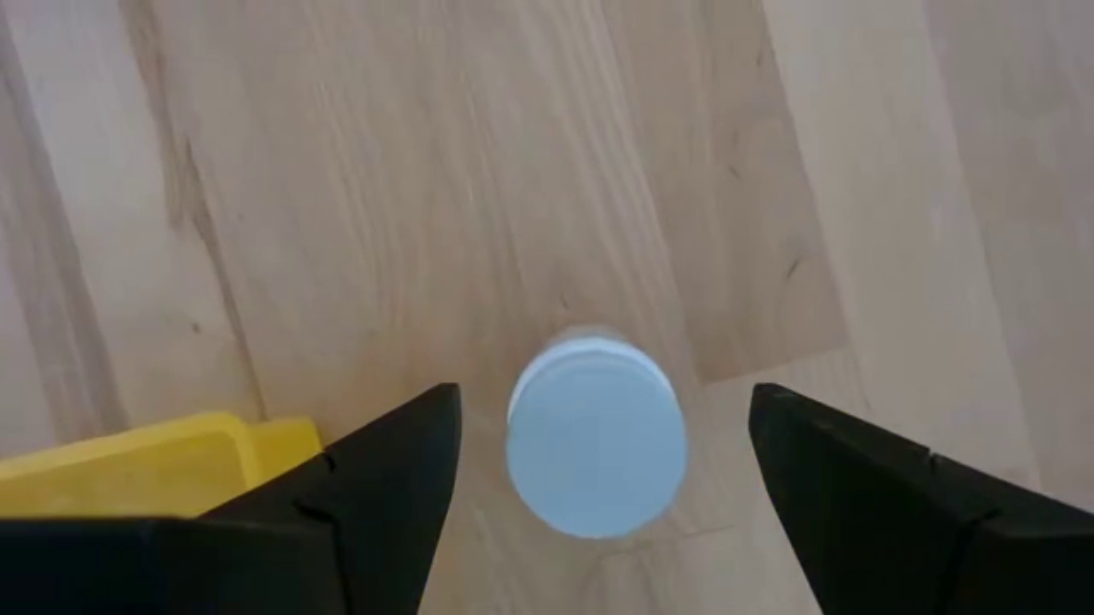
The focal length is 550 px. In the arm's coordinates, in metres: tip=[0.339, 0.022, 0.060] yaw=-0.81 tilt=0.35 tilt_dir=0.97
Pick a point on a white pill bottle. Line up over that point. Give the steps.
White pill bottle: at (597, 434)
Going straight down, the gripper lands at: (602, 397)
Gap right in the image ≈ -0.001 m
Gap up in the image ≈ -0.007 m
Image right, in the arm's axes = (cos(yaw), sin(yaw)) = (cos(-0.81), sin(-0.81)) = (0.689, -0.724)
Image up, in the arm's axes = (-sin(yaw), cos(yaw)) = (0.724, 0.689)
Move = gap right × image right + gap up × image up = -0.001 × (0.689, -0.724) + (-0.007) × (0.724, 0.689) = (-0.006, -0.004) m
Target = tip + move = (0.339, 0.022) + (-0.006, -0.004) = (0.333, 0.018) m
Distance to move = √((-0.006)² + (-0.004)²) = 0.007 m
Lined up to begin with (within 0.02 m)? 0.007 < 0.02, so yes
